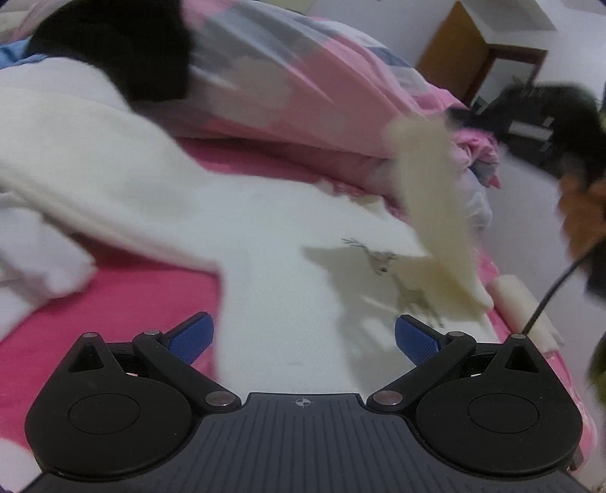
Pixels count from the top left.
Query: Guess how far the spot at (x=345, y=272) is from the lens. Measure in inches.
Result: 13.8 in
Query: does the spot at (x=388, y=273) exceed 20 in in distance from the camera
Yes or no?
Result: no
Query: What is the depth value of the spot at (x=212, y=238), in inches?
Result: 10.9 in
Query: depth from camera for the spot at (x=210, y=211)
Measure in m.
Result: 0.314 m
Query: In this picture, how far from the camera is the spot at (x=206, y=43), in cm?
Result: 31.2 cm
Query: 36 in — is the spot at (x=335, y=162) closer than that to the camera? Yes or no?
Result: yes
